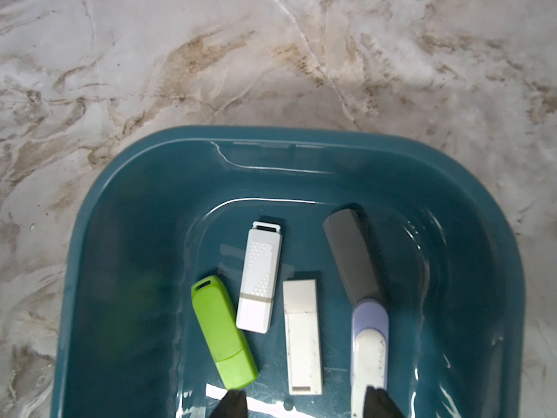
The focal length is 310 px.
What's the distance to pixel column 431, row 72 from the camera position? Tell me briefly.
16.3 cm from the camera.
Measure how far pixel column 428, row 301 and pixel column 368, row 42 are from each other. Tell me briefly.
About 13.5 cm, straight-line.
Give the depth of pixel column 368, row 42 relative to the camera. Tell me briefly.
About 17.3 cm.
Between pixel column 339, row 366 and pixel column 44, row 6, which is further from where the shot was taken? Tell me briefly.
Pixel column 44, row 6, by depth.
distance from camera to pixel column 428, row 301? Tell me briefly.
Roughly 14.7 cm.
